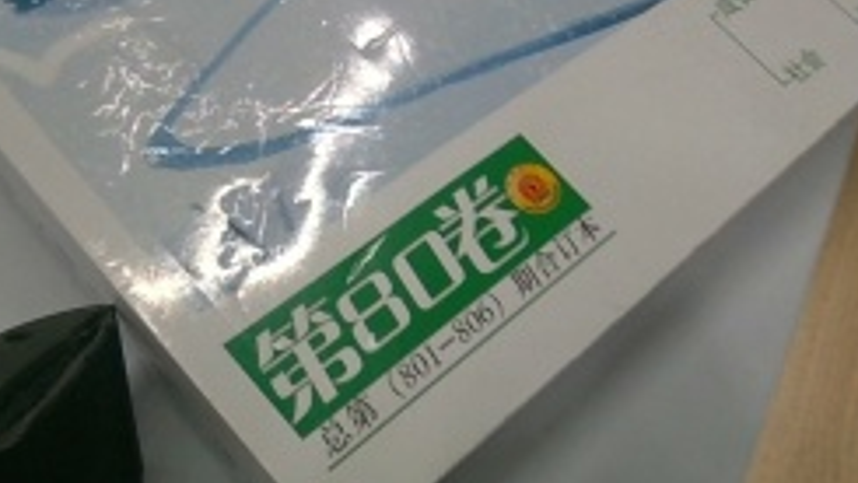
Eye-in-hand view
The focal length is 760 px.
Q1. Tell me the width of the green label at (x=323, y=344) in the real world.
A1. 1.6 cm.

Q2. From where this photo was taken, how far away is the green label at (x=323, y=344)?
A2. 10.4 cm.

